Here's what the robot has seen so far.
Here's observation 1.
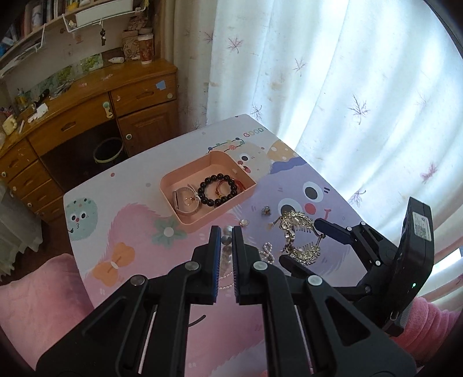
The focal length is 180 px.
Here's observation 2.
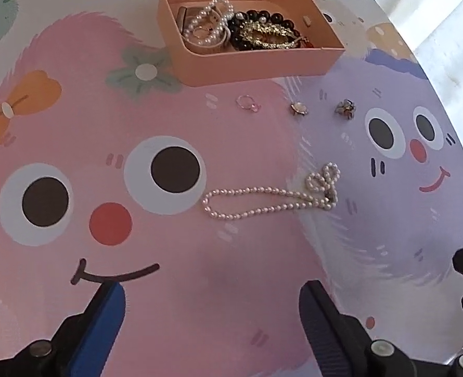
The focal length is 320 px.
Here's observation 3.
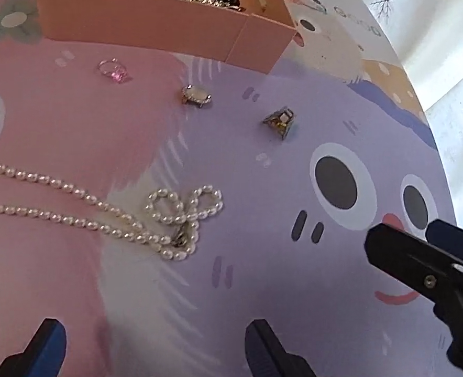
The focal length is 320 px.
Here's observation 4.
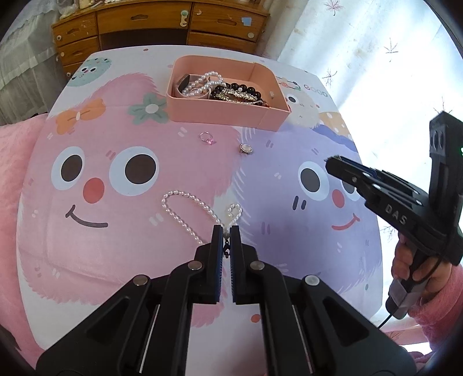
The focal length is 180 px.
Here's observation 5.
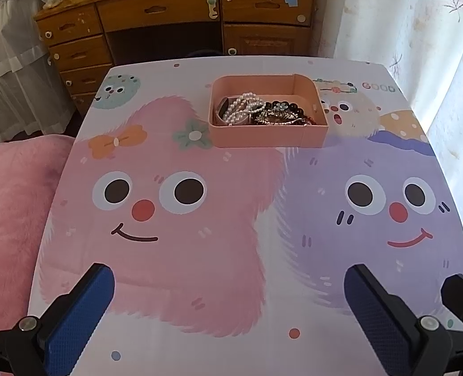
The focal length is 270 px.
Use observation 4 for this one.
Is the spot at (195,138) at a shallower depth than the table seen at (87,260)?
No.
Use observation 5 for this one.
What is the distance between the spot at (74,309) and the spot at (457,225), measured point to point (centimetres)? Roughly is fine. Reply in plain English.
I'd say 49 cm.
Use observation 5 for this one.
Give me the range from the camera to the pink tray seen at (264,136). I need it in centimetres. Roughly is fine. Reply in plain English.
Estimated at 40 cm.
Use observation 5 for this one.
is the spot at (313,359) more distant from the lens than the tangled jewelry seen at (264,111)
No.
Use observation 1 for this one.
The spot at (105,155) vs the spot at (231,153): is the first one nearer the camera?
No.
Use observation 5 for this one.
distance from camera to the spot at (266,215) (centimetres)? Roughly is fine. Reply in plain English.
It's 36 cm away.
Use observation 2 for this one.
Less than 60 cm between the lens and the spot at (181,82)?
Yes.
